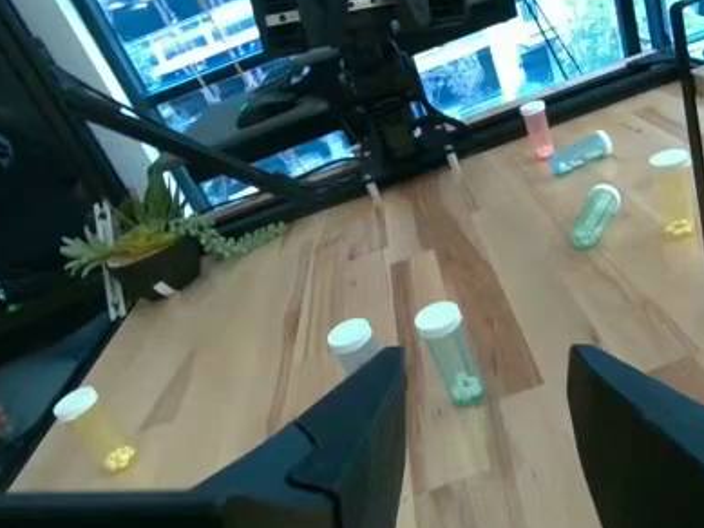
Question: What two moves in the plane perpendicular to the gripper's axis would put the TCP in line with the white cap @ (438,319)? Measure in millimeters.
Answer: Shift 13 mm left and 88 mm down.

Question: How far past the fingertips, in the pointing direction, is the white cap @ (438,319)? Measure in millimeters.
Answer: 205 mm in the pointing direction.

